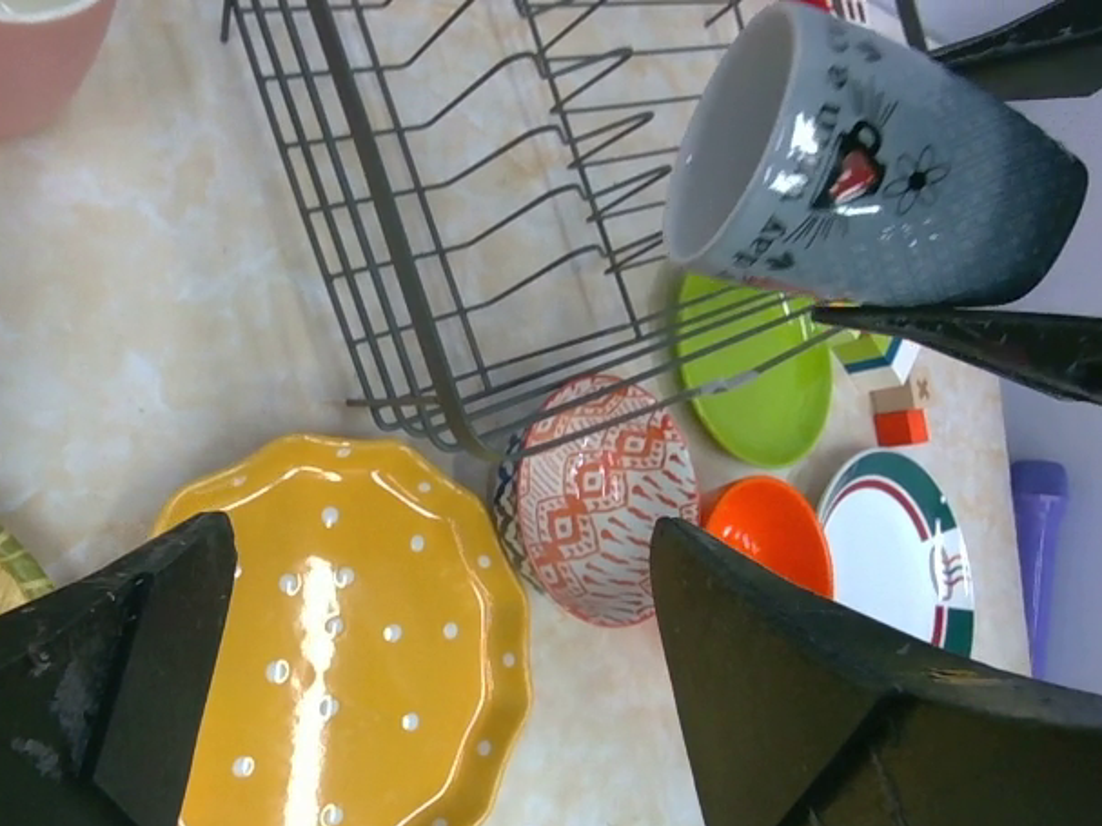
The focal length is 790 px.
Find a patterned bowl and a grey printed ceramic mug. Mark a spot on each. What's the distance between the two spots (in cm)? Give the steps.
Patterned bowl: at (596, 489), depth ≈ 41.9 cm
Grey printed ceramic mug: at (868, 186), depth ≈ 18.0 cm
Gap across the image ≈ 8.8 cm
Depth gap = 41.9 − 18.0 = 23.9 cm
Total distance = √(gap across the image² + depth gap²) = √(8.8² + 23.9²) = 25.5 cm
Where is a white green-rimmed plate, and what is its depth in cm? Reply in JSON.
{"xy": [885, 512], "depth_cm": 56.5}
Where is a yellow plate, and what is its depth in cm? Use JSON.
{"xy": [367, 708], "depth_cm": 34.0}
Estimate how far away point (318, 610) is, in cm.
33.4
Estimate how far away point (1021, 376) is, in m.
0.20
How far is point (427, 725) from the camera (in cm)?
35.4
